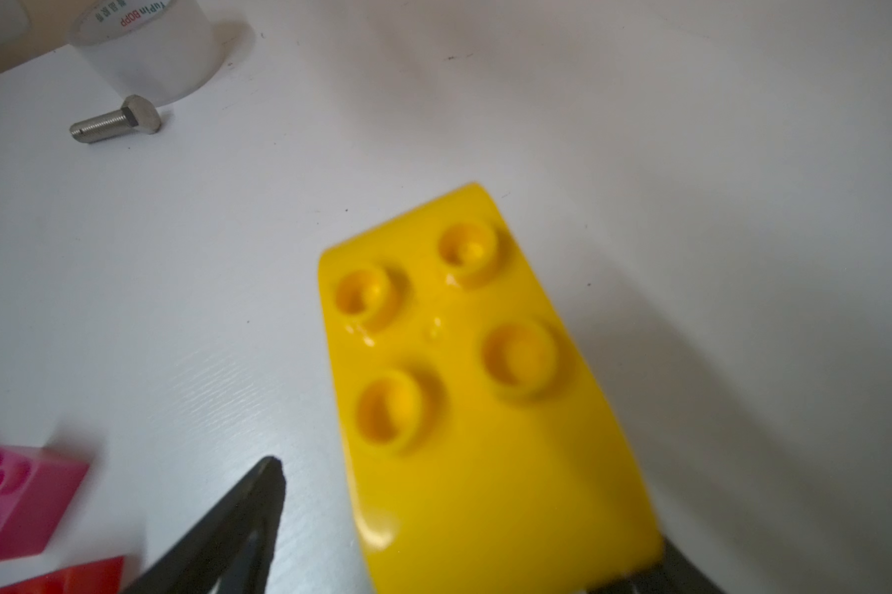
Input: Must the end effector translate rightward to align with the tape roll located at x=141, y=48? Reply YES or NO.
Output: NO
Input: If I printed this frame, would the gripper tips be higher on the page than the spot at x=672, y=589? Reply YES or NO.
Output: YES
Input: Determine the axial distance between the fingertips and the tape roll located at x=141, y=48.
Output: 9.0 inches
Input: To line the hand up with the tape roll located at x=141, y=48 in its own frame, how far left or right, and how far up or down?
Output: 8.1 inches to the left; 5.0 inches up
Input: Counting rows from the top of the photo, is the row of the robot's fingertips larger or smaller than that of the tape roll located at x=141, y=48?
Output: larger
